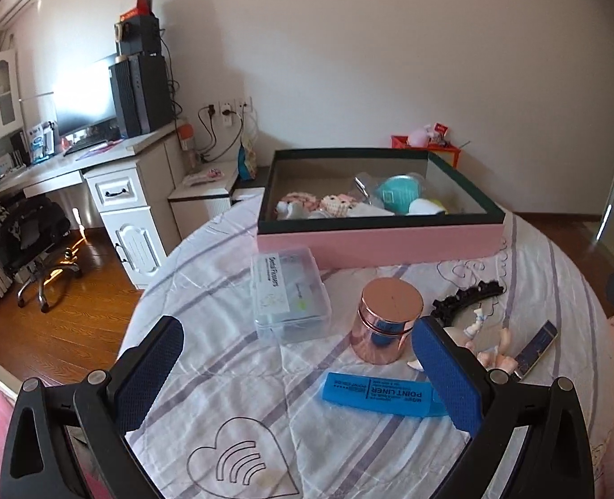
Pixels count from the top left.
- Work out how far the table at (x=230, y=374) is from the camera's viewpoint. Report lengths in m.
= 0.185
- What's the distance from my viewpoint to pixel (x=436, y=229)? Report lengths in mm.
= 261
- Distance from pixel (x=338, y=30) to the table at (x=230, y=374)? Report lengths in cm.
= 144.9
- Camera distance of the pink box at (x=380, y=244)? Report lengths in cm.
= 27.0
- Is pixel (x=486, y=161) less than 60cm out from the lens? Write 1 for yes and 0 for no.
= 0
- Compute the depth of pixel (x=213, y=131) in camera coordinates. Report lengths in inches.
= 50.8
